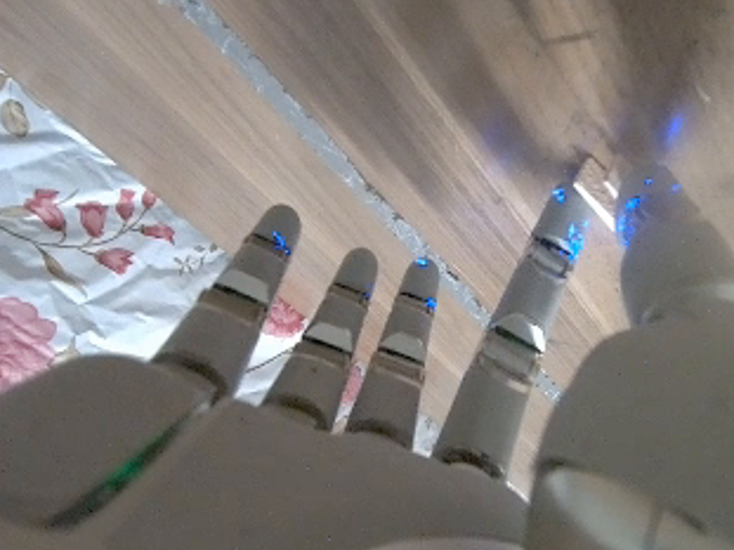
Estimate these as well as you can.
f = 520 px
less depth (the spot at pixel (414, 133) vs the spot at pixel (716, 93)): The spot at pixel (716, 93).
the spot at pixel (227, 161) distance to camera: 309 millimetres.
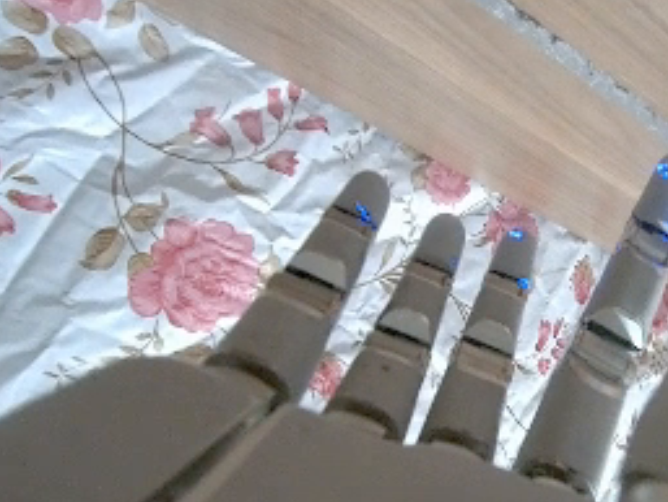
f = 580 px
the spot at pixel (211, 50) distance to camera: 484 millimetres.
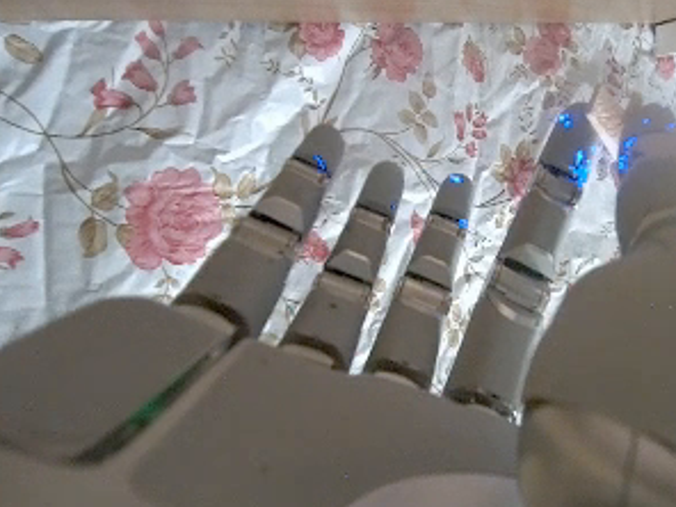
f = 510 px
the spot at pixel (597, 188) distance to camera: 636 millimetres.
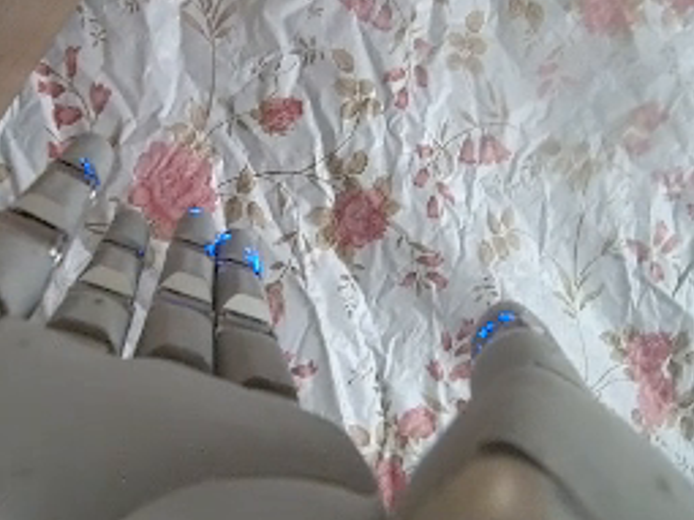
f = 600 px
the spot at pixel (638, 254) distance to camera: 651 millimetres.
